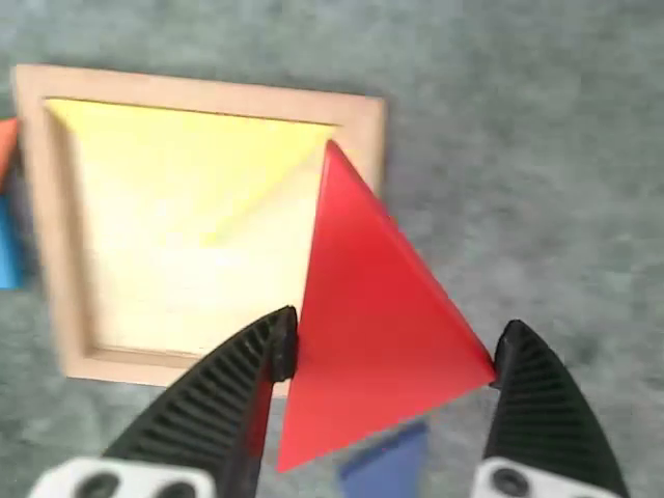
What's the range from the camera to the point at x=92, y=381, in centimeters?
About 21.7 cm from the camera.
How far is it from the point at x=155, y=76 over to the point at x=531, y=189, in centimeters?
Approximately 14.2 cm.
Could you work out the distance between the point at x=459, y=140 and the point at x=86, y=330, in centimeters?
Roughly 17.0 cm in a straight line.
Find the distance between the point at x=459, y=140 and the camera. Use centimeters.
Estimated at 17.3 cm.
